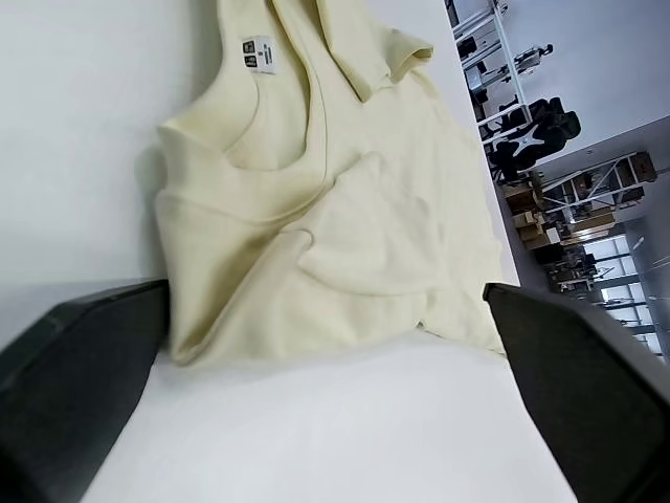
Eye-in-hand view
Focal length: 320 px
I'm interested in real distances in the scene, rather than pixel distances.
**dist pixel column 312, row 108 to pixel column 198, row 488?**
Approximately 16.0 cm.

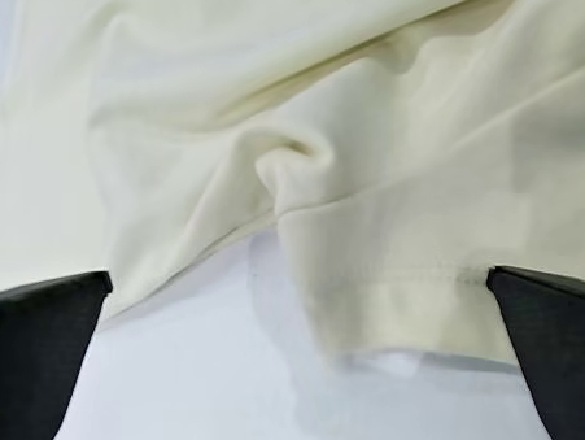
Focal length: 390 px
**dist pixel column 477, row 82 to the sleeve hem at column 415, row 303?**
Approximately 5.8 cm.

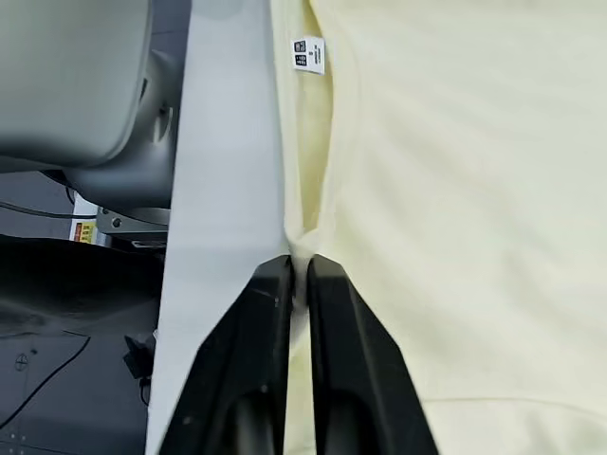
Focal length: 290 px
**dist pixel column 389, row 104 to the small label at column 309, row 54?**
Approximately 4.9 cm.

